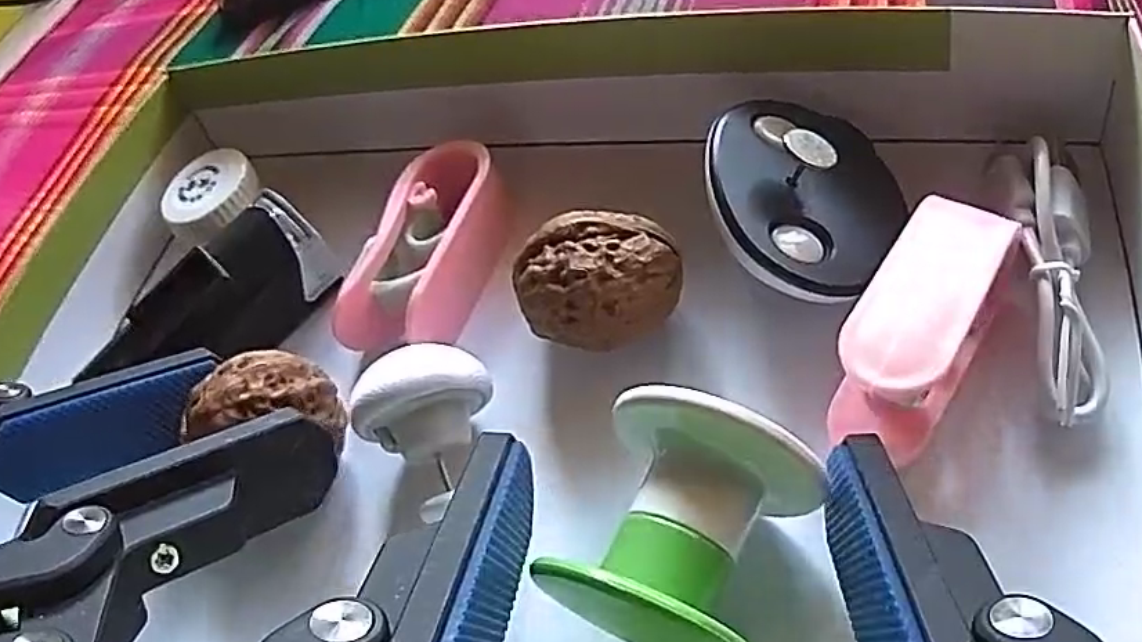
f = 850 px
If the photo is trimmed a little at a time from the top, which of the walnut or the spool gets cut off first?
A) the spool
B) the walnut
B) the walnut
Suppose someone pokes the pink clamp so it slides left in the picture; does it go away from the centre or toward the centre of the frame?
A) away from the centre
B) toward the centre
B) toward the centre
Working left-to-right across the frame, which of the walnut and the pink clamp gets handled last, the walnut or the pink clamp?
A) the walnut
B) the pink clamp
B) the pink clamp
